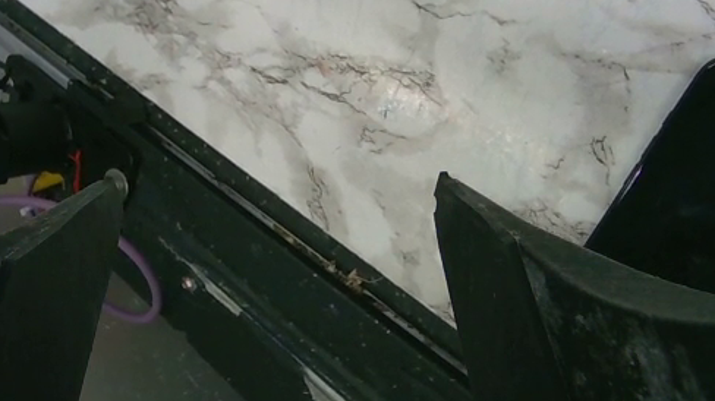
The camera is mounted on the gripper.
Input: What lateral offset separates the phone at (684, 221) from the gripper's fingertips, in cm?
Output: 16.5 centimetres right
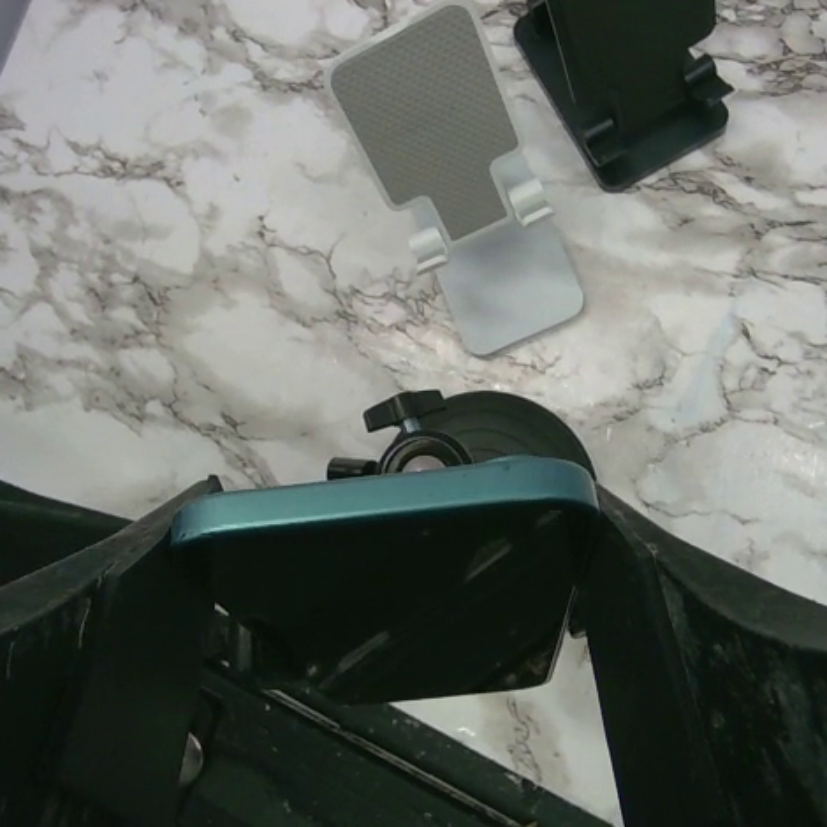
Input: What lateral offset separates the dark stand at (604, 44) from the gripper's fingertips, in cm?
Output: 8.4 centimetres right
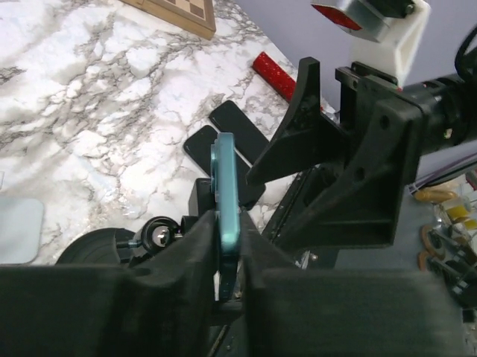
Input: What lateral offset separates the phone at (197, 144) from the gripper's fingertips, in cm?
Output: 5.9 centimetres left
